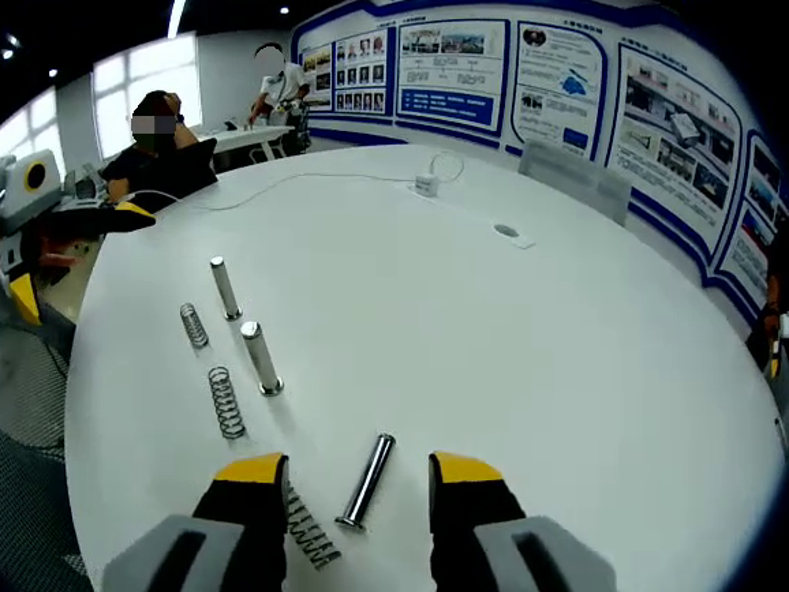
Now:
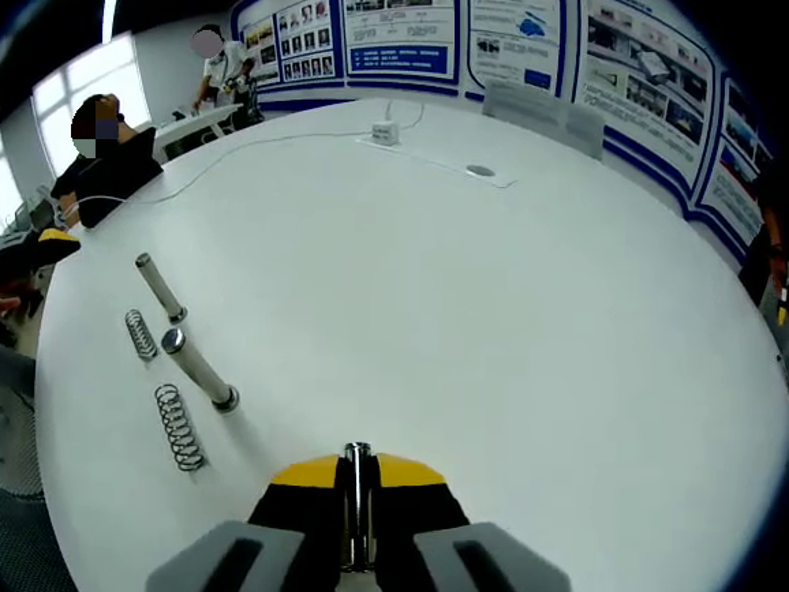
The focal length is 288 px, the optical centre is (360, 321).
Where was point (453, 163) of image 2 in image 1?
[484, 220]
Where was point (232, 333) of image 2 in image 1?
[282, 337]
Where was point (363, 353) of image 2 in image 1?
[389, 369]
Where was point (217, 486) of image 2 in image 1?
[253, 453]
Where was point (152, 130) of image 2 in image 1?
[213, 141]
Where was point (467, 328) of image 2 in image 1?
[474, 361]
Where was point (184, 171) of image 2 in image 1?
[241, 186]
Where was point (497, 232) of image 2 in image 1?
[512, 287]
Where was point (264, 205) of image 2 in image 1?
[315, 235]
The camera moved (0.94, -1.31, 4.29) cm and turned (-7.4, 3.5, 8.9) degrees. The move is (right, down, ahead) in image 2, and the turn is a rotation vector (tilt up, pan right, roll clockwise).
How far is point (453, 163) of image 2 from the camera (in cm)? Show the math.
Same point in image 1: (484, 220)
Lens distortion: too large to triangulate
Depth ≈ 35.1 cm
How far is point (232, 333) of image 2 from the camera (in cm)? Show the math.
Same point in image 1: (282, 337)
Lens distortion: too large to triangulate
Depth ≈ 17.5 cm
